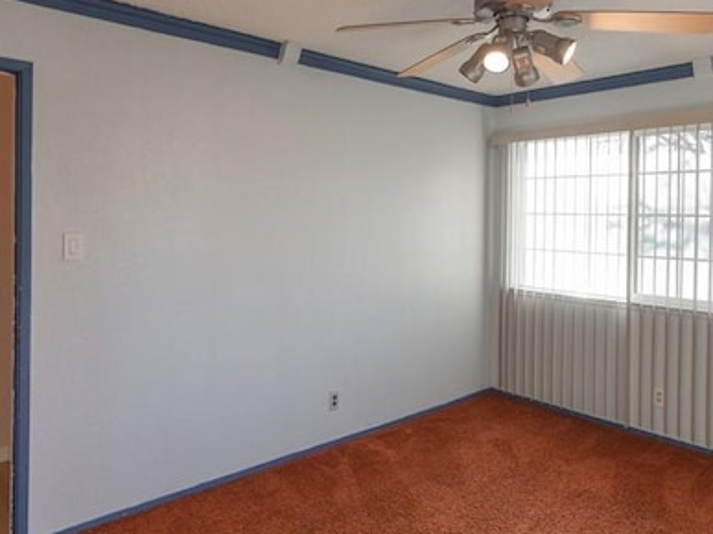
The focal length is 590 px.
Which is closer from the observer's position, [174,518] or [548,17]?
[548,17]

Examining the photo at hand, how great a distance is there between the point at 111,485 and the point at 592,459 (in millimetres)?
2565

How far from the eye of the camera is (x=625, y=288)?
3853 mm

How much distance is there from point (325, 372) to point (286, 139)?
1392mm

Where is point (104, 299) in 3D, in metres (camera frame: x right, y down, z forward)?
(-1.13, 0.14, 2.70)

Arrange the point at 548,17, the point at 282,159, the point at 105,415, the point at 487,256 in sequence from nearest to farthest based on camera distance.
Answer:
the point at 548,17, the point at 105,415, the point at 282,159, the point at 487,256

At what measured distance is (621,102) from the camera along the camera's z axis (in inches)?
149

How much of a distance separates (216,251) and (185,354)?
53 cm

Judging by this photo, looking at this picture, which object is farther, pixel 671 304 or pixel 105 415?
pixel 671 304

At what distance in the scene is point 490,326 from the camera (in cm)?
466

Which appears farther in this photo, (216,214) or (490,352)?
(490,352)

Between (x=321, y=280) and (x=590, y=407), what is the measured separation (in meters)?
2.07

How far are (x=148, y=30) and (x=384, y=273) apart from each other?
6.54 ft

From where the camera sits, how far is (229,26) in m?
2.88

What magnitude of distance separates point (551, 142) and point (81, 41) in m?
3.06

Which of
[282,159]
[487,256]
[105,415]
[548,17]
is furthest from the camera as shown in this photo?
[487,256]

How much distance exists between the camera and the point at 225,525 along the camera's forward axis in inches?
110

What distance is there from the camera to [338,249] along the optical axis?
11.8ft

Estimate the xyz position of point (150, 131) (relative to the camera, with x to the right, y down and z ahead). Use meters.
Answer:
(-0.97, -0.64, 2.77)

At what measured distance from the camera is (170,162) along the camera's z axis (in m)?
2.85

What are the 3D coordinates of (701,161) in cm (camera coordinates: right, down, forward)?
(203, -63, 341)

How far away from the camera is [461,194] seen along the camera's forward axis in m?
4.36

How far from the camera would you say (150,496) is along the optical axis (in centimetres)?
295
